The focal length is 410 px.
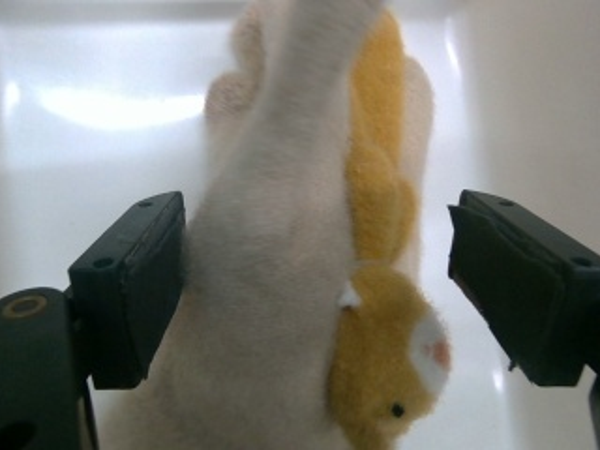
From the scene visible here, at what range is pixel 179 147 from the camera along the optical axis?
17.6 cm

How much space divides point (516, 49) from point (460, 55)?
2.4 cm

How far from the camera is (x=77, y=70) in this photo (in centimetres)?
16.8

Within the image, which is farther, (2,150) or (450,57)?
(450,57)

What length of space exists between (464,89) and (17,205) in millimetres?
206

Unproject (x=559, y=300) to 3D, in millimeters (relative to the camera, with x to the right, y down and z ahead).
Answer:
(45, 13, 72)

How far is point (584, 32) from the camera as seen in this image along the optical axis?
0.200 meters

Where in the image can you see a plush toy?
[270, 310]

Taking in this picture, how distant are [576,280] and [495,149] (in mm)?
133

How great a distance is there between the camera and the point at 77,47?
16.8cm

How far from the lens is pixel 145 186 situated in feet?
0.555

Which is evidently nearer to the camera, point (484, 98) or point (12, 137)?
point (12, 137)

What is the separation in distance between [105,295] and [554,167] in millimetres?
197

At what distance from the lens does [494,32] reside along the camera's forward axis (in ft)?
0.621

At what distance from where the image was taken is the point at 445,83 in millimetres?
201

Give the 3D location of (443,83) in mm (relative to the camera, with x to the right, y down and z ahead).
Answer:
(71, -70, 201)

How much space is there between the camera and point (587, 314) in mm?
72
